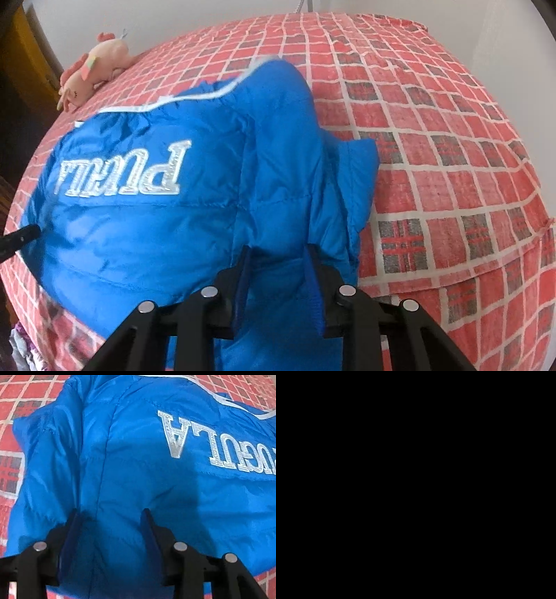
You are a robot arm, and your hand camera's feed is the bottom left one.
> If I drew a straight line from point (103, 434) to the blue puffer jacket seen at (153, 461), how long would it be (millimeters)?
48
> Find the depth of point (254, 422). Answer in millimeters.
230
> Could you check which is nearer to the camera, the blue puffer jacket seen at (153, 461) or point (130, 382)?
blue puffer jacket seen at (153, 461)
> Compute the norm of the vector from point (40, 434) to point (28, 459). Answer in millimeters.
25
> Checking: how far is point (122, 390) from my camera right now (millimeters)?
165
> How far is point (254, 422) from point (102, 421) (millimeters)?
245
